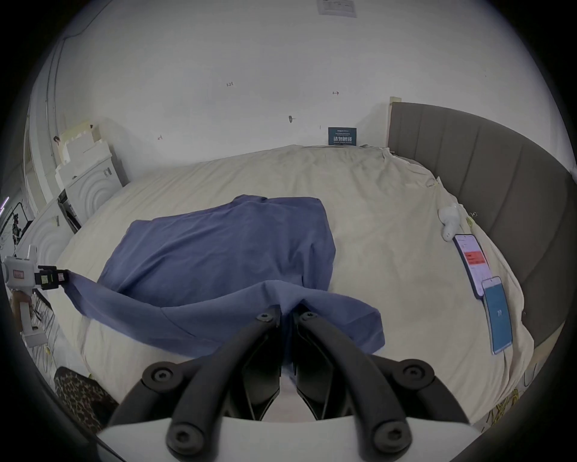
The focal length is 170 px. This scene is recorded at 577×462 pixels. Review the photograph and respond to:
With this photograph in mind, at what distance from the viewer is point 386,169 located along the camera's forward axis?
1.786ft

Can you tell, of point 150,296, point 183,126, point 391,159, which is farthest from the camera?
point 183,126

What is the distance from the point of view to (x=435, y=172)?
0.438 m

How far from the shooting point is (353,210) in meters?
0.385

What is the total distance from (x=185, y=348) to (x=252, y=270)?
0.168 metres

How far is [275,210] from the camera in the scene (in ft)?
1.250

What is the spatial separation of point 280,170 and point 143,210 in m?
0.589

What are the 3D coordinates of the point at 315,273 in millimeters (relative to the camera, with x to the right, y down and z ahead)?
(42, 67, 269)

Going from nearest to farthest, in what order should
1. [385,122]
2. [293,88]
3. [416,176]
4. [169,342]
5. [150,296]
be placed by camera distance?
[169,342] → [150,296] → [416,176] → [293,88] → [385,122]

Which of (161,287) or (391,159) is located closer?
(161,287)

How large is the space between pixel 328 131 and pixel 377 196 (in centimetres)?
69.7

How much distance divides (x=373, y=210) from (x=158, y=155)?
4.896 feet

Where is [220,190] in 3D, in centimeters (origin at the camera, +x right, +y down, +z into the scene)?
(-23.7, -14.0, 54.8)

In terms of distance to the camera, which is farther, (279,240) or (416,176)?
(416,176)

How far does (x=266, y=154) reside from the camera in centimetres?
84.4

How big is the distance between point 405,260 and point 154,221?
678 mm

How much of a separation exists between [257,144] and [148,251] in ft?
2.915

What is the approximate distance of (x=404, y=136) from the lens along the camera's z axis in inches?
23.76

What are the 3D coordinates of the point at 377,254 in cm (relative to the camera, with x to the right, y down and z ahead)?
(16.3, 4.2, 28.5)

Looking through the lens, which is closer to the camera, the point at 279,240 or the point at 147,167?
the point at 279,240

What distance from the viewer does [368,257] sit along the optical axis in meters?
0.284

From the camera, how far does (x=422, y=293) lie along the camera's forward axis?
21.3cm

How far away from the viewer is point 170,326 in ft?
0.561
